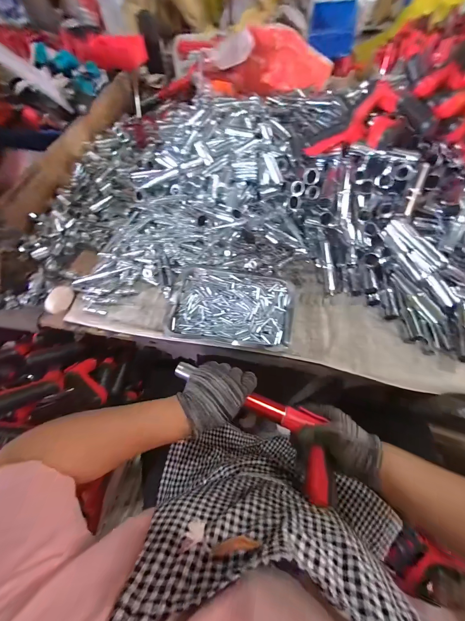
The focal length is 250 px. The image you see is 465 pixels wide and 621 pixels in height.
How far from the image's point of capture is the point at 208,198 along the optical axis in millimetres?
643

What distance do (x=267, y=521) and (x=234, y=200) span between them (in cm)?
60.9

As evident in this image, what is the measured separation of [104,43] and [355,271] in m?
1.281

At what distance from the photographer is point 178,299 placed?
546 mm

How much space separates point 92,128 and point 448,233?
1.049 metres

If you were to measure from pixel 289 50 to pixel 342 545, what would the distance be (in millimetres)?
1311

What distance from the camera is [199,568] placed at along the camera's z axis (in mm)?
216

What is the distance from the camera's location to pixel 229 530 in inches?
10.13

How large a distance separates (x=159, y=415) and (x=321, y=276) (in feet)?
1.469

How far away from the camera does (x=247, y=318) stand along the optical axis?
0.512 m

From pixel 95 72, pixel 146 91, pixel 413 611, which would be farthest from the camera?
pixel 146 91

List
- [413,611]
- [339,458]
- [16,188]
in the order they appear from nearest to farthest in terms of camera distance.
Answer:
[413,611] → [339,458] → [16,188]

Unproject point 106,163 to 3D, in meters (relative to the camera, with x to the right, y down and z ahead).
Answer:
(-0.383, -0.448, 0.767)

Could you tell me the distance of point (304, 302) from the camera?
1.837ft

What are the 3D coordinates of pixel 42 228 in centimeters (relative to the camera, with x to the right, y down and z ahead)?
(-49.9, -21.6, 66.4)

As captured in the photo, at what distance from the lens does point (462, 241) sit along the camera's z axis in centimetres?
49.4

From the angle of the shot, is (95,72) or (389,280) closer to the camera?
(389,280)

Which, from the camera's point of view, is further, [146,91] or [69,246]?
[146,91]

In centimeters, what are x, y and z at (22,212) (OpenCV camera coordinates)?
(-52.0, -24.3, 62.5)

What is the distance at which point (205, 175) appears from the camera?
0.634m

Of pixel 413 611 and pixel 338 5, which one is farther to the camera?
pixel 338 5

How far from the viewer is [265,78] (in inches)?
37.87

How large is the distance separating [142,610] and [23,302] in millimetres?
608
